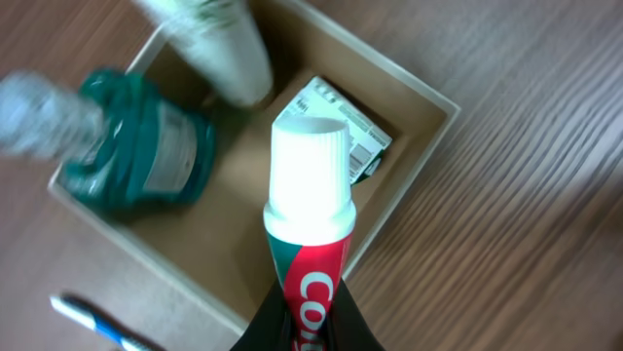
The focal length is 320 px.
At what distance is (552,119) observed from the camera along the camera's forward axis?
28.3 centimetres

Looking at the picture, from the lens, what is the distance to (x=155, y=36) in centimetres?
19.8

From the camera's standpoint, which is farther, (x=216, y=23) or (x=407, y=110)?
(x=407, y=110)

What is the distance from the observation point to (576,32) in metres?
0.29

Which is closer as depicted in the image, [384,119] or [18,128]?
[18,128]

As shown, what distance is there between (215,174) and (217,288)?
0.385 feet

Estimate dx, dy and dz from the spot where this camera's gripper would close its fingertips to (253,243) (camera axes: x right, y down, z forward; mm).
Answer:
(-53, 28, 196)

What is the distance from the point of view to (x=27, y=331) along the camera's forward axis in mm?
299

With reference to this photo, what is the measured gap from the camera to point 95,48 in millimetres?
311

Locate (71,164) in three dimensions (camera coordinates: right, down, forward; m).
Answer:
(-0.119, -0.006, 0.155)

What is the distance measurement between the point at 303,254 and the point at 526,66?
12.56 inches

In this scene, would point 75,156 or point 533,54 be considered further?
point 533,54

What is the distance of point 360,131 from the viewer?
0.866 feet

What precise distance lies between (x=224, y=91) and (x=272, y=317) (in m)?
0.20

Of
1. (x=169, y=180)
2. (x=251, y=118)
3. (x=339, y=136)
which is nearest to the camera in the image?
(x=339, y=136)

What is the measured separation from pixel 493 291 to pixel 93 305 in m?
0.37

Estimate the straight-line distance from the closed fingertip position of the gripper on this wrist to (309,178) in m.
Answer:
0.05

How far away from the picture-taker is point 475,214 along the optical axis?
283mm

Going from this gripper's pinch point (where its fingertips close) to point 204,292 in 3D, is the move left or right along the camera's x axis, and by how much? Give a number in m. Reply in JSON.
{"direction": "left", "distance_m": 0.065}

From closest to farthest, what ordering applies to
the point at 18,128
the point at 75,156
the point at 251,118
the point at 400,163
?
the point at 18,128 → the point at 75,156 → the point at 400,163 → the point at 251,118

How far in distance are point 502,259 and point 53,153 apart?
328mm

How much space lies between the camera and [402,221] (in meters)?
0.29

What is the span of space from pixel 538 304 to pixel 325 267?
0.30 m

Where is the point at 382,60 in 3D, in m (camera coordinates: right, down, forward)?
(0.043, -0.070, 0.192)

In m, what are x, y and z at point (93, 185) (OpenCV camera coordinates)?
(-0.114, 0.005, 0.164)

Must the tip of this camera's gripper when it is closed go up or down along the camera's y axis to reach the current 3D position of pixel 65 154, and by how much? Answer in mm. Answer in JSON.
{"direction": "up", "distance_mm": 43}

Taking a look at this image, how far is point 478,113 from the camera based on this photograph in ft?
0.94
